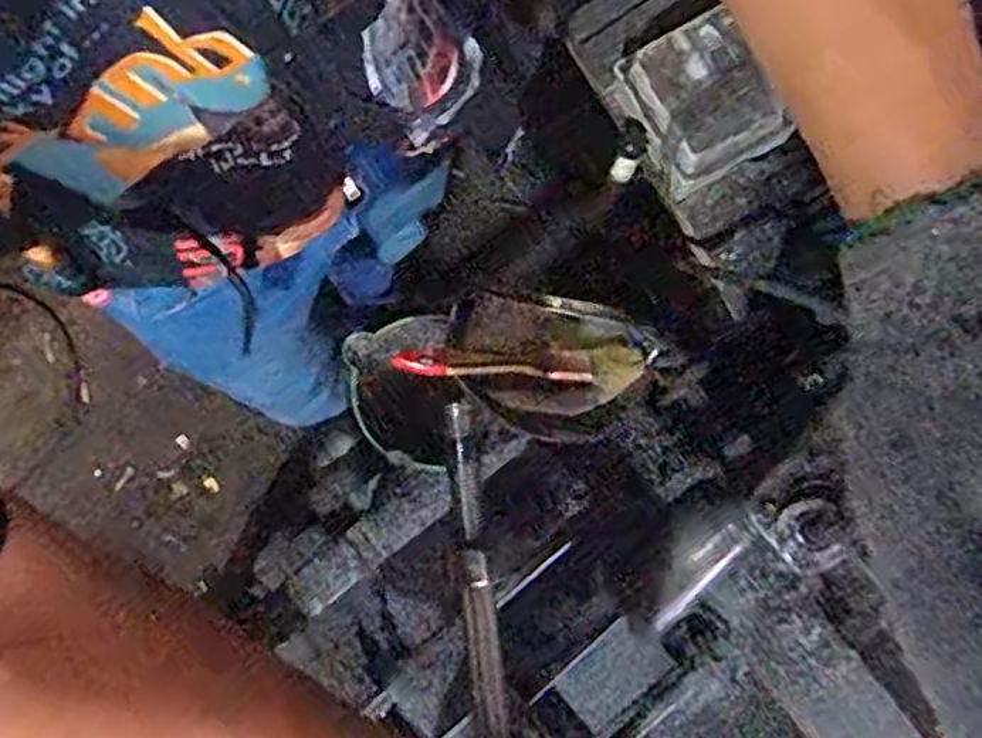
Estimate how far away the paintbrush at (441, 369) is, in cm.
61.1
